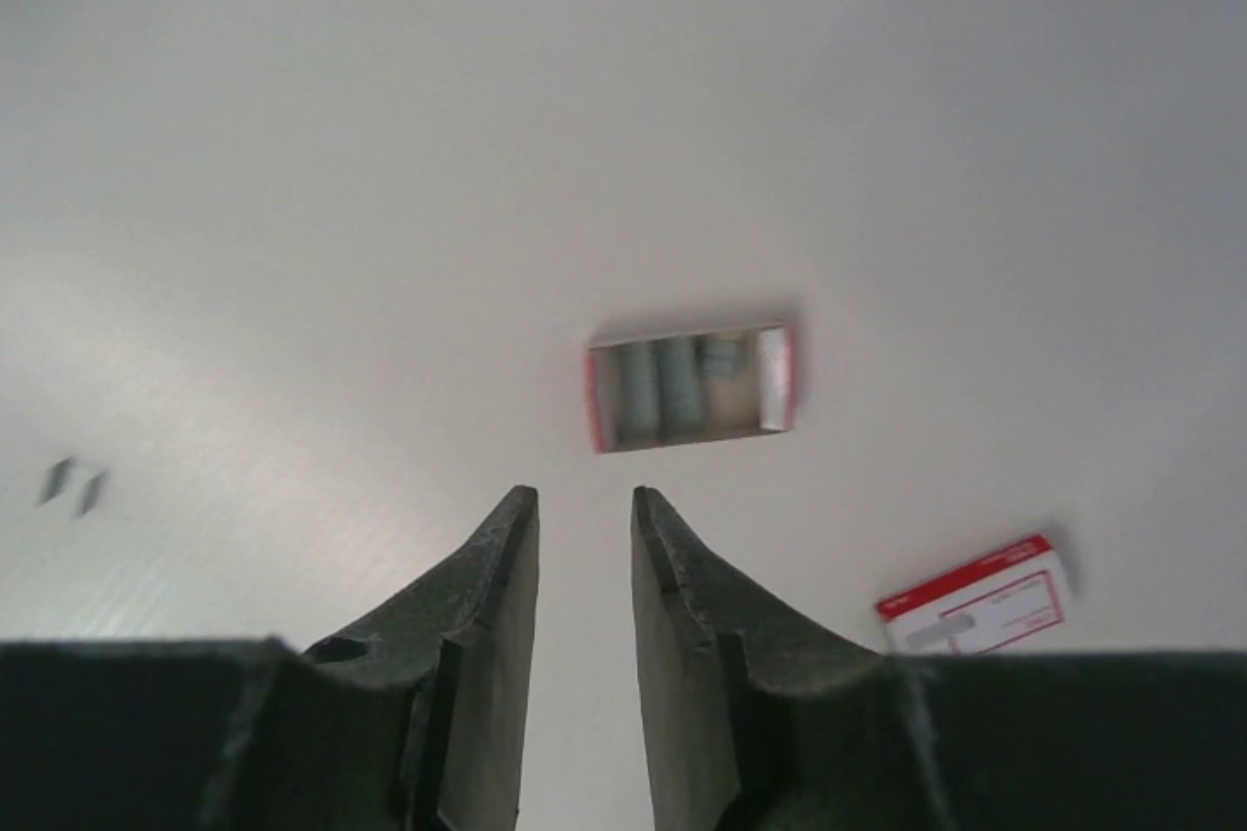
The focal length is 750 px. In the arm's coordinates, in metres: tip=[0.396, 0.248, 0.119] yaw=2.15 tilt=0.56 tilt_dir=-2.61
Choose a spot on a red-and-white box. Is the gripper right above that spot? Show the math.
Red-and-white box: pixel (983, 608)
Going straight down, the gripper lands at: (573, 355)
Gap right in the image ≈ 0.154 m
Gap up in the image ≈ -0.096 m
Image right, in the arm's axes = (cos(yaw), sin(yaw)) = (cos(2.15), sin(2.15)) = (-0.547, 0.837)
Image up, in the arm's axes = (-sin(yaw), cos(yaw)) = (-0.837, -0.547)
Move = gap right * image right + gap up * image up = 0.154 * (-0.547, 0.837) + (-0.096) * (-0.837, -0.547) = (-0.004, 0.181) m
Goal = tip + move = (0.396, 0.248) + (-0.004, 0.181) = (0.392, 0.429) m
Distance to move = sqrt((-0.004)^2 + 0.181^2) = 0.181 m
Lined up (within 0.02 m)? 0.181 >= 0.02, so no
